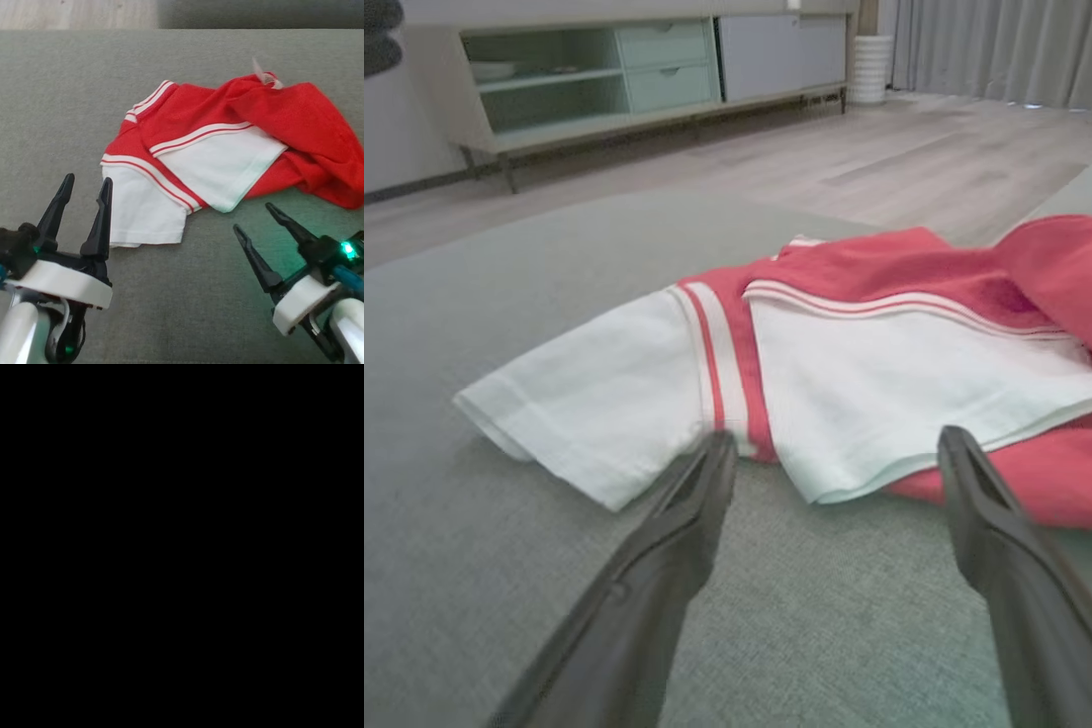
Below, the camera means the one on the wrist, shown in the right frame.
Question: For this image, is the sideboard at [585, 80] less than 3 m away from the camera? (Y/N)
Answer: Y

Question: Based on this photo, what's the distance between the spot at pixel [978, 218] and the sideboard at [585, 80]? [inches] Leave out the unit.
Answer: 61.7

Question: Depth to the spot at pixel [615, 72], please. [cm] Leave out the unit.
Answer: 201.5

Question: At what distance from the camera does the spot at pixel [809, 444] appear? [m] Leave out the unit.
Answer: 0.176

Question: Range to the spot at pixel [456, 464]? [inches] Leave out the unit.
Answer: 9.0

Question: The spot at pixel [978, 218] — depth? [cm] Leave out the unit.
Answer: 142.7

